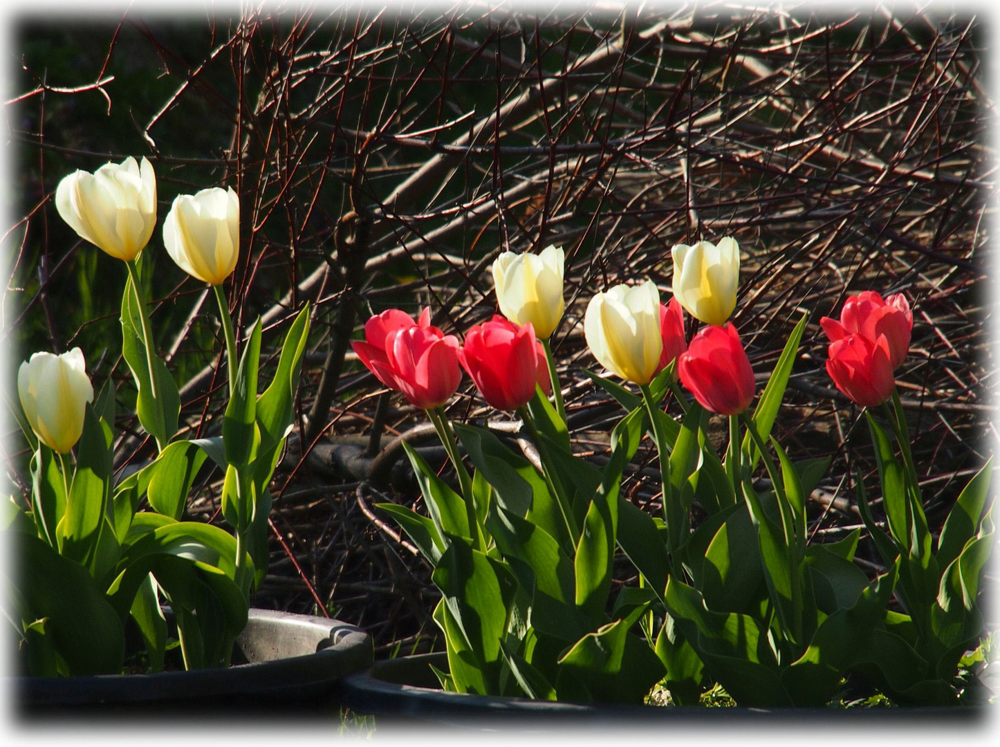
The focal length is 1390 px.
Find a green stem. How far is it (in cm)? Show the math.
Position in the image: (784, 524)
Endpoints: (744, 412), (800, 640)
Size in the image = √((800 − 744)² + (640 − 412)²) = 235 px
Physical size ≈ 14.8 cm
Distance = focal length × physical size ÷ size in the image = 1390 × 14.8 ÷ 235 = 87.5 cm
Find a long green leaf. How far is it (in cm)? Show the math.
Position in the image: (774, 392)
Endpoints: (750, 468), (804, 314)
Size in the image = √((804 − 750)² + (468 − 314)²) = 163 px
Physical size ≈ 11.2 cm
Distance = focal length × physical size ÷ size in the image = 1390 × 11.2 ÷ 163 = 95.5 cm
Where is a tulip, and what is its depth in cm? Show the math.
Position in the image: (111, 206)
Endpoints: (56, 188), (155, 220)
Size in the image = √((155 − 56)² + (220 − 188)²) = 104 px
Physical size ≈ 7.3 cm
Distance = focal length × physical size ÷ size in the image = 1390 × 7.3 ÷ 104 = 97.6 cm
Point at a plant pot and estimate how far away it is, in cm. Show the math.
Position in the image: (511, 713)
Endpoints: (341, 693), (976, 723)
Size in the image = √((976 − 341)² + (723 − 693)²) = 636 px
Physical size ≈ 39.6 cm
Distance = focal length × physical size ÷ size in the image = 1390 × 39.6 ÷ 636 = 86.5 cm
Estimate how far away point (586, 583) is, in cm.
90.7
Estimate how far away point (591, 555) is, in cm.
90.0
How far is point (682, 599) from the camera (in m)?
0.883
